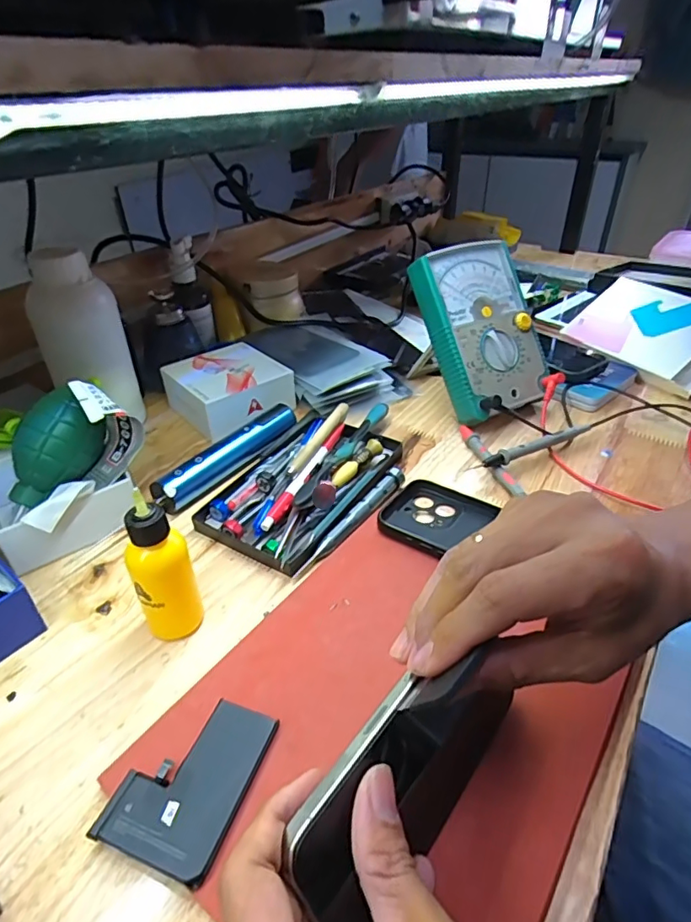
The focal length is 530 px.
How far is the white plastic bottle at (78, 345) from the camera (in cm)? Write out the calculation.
Edges: (81, 251), (125, 411)
Physical span ≈ 15.3 cm
Apparent span = √((125 − 81)² + (411 − 251)²) = 166 px
Depth = focal length × physical span ÷ apparent span = 530 × 15.3 ÷ 166 = 48.8 cm
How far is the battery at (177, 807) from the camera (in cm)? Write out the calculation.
Edges: (223, 699), (143, 864)
Physical span ≈ 9.0 cm
Apparent span = √((223 − 143)² + (864 − 699)²) = 183 px
Depth = focal length × physical span ÷ apparent span = 530 × 9.0 ÷ 183 = 26.1 cm
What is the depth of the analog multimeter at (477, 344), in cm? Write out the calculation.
Edges: (456, 245), (513, 409)
Physical span ≈ 17.1 cm
Apparent span = √((513 − 456)² + (409 − 245)²) = 174 px
Depth = focal length × physical span ÷ apparent span = 530 × 17.1 ÷ 174 = 52.1 cm
